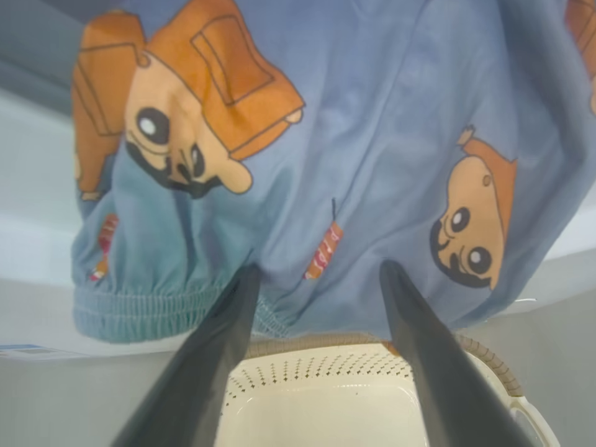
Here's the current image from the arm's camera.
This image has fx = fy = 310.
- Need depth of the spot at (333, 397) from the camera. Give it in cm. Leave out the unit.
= 32.9
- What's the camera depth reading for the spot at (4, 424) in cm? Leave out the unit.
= 30.5
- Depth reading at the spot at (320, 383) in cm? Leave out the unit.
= 32.8
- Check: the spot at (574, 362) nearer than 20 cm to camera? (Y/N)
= N
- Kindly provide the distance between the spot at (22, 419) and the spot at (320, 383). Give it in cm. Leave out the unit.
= 29.6
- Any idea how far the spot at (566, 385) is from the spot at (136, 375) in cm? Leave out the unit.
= 50.9
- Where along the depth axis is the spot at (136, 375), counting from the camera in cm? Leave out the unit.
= 33.3
